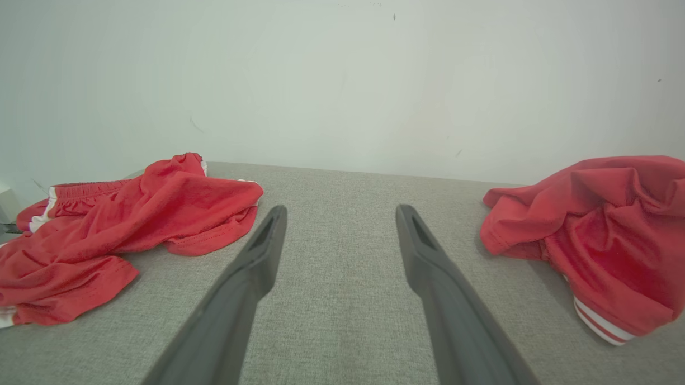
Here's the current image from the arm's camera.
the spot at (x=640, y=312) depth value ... 18 cm
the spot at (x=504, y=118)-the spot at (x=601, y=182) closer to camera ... the spot at (x=601, y=182)
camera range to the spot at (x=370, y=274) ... 24 cm
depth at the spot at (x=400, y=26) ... 51 cm
